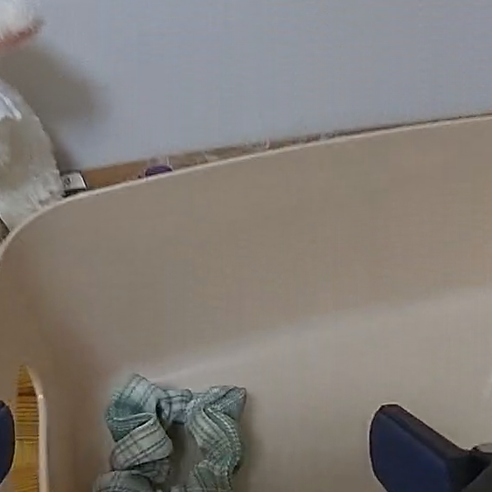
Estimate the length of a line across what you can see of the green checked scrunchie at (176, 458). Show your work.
Physical size ~ 5.8 cm
Edges: (109, 456), (238, 470)
Size in pixels = sqrt((238 - 109)**2 + (470 - 456)**2) = 130 px
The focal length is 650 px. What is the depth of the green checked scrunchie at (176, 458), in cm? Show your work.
Distance from the camera = focal length * physical size / size in pixels = 650 * 5.8 / 130 = 29.0 cm
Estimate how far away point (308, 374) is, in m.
0.341
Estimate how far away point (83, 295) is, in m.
0.313
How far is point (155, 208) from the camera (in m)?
0.300
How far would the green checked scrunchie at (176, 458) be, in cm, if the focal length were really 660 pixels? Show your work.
Distance from the camera = focal length * physical size / size in pixels = 660 * 5.8 / 130 = 29.4 cm
